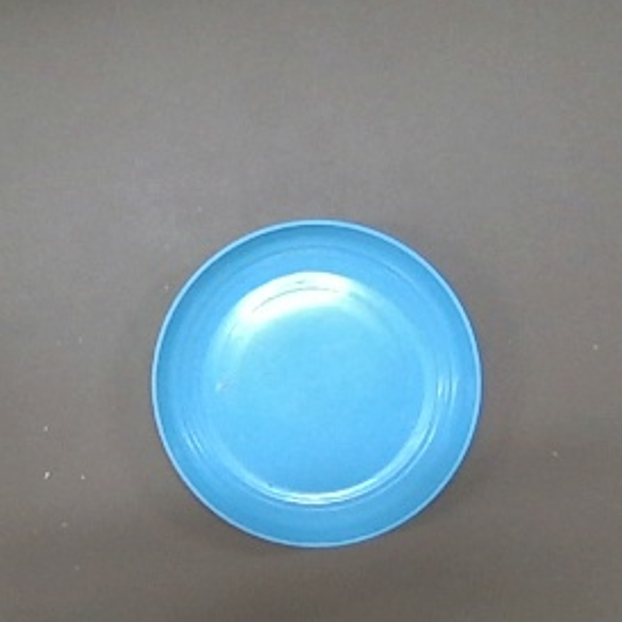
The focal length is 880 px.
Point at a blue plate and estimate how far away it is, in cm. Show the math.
Pixel: (316, 366)
Edge pixels: (153, 383), (480, 383)
Size in pixels = 480 − 153 = 327 px
True size ≈ 19.9 cm
Distance from the camera = focal length × true size / size in pixels = 880 × 19.9 / 327 = 53.6 cm
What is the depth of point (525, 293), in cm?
55.2
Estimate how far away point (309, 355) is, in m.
0.548
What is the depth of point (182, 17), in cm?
55.5
